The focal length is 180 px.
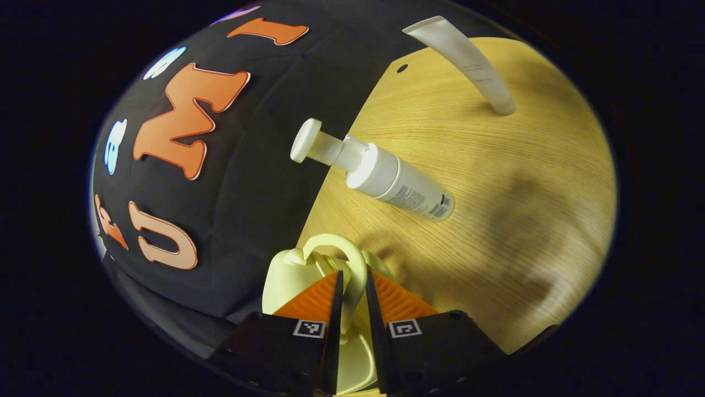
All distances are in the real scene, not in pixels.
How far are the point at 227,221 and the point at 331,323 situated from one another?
607 mm

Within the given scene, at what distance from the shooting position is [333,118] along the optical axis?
54.5 centimetres

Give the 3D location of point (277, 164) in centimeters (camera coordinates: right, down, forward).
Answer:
(-23.6, -13.7, 51.7)

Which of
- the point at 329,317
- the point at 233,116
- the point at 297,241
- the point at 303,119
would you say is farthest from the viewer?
the point at 297,241

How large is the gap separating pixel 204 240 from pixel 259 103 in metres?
0.562

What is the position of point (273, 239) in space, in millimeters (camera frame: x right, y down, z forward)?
(-296, 162, 608)

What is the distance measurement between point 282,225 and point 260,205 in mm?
121

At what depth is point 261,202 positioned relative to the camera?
1.800 ft

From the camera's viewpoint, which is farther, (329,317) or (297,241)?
(297,241)

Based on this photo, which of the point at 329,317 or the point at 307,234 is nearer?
the point at 329,317

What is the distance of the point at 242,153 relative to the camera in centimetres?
43.8

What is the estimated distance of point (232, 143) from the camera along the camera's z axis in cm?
40.0

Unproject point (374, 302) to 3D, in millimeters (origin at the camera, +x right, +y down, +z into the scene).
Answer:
(14, 71, 92)

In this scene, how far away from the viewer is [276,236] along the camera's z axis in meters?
0.612

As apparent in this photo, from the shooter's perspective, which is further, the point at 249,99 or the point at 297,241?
the point at 297,241

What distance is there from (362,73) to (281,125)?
0.395m

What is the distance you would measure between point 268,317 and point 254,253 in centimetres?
64.5

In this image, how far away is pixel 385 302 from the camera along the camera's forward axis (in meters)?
0.092

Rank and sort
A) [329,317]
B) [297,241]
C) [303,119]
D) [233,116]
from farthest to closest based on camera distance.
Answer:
[297,241], [303,119], [233,116], [329,317]

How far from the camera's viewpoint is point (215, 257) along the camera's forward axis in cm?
50.6

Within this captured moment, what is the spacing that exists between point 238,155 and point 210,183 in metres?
0.143

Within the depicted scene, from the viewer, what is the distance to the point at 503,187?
0.539ft

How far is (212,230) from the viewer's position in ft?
1.566
